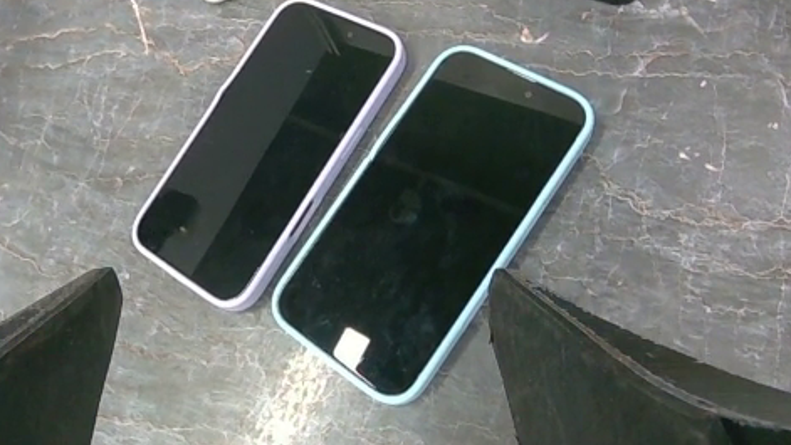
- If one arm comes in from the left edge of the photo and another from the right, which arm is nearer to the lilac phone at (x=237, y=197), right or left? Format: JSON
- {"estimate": "left"}
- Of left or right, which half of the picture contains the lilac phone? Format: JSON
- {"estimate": "left"}
